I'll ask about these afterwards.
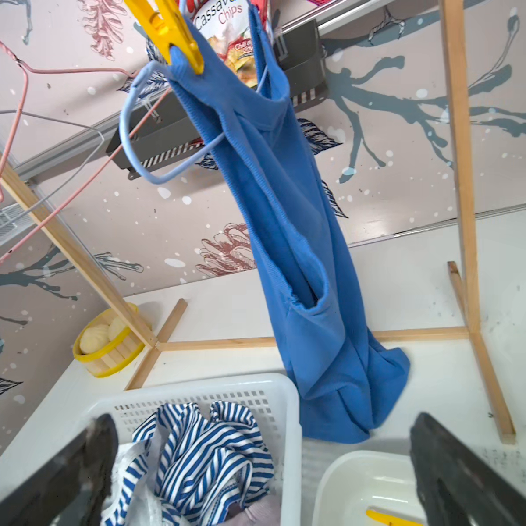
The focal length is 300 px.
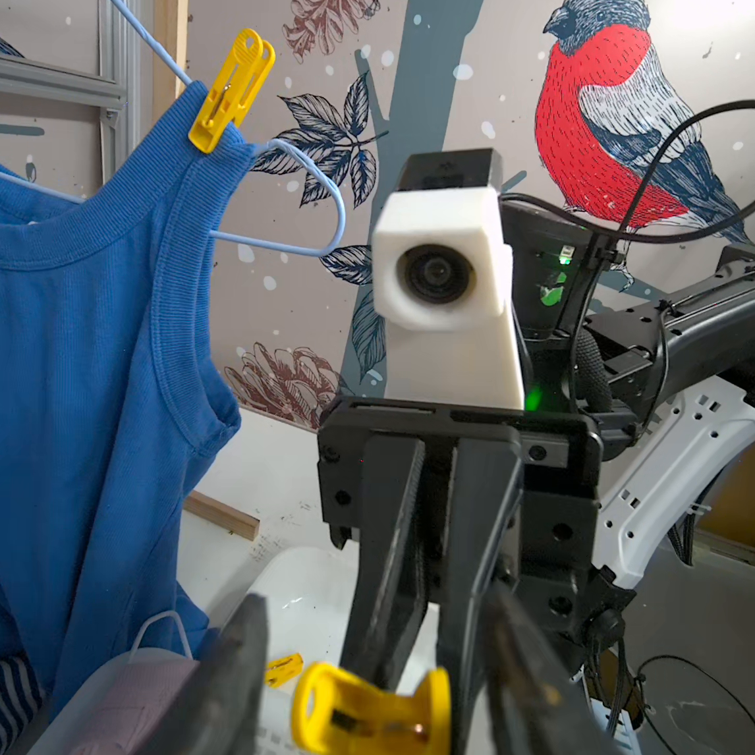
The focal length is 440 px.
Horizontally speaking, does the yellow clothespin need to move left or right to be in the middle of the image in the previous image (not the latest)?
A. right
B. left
A

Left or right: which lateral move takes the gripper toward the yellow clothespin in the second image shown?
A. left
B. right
A

